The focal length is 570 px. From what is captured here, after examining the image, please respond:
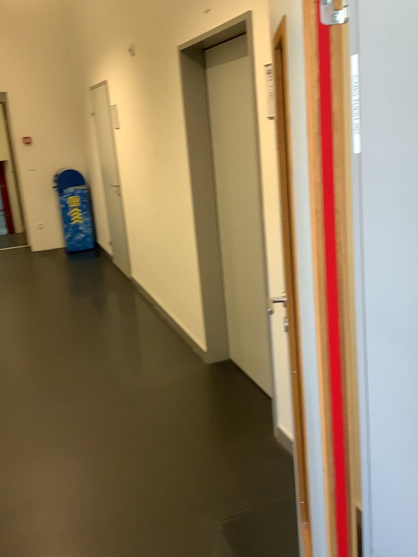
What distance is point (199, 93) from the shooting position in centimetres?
340

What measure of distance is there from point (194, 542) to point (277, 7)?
76.5 inches

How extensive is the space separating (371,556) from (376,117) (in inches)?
27.8

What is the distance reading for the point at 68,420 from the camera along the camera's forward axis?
326 centimetres

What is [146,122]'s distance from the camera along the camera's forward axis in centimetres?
427

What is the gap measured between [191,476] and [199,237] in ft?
5.03

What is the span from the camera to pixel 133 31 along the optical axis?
420 centimetres

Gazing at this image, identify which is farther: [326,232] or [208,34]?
[208,34]

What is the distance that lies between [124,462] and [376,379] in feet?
7.27

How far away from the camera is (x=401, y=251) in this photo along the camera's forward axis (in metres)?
0.73

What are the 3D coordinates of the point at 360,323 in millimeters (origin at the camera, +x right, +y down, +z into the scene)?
(229, 68, 860)

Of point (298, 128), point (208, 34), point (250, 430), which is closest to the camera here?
point (298, 128)

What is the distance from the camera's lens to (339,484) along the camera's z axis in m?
1.02

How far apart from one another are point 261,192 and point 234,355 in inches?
57.5

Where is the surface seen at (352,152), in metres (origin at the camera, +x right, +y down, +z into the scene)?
(0.20, -0.18, 0.79)

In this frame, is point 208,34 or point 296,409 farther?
point 208,34

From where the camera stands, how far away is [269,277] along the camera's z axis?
265 cm

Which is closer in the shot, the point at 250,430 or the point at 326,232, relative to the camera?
the point at 326,232

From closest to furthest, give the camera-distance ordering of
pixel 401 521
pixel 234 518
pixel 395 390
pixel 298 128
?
pixel 395 390 < pixel 401 521 < pixel 298 128 < pixel 234 518

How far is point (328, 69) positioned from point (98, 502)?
224cm

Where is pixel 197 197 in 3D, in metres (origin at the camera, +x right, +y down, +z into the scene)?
(-0.07, -0.51, 3.59)

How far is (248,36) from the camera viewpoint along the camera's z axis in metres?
2.46

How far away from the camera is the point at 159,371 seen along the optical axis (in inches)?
150
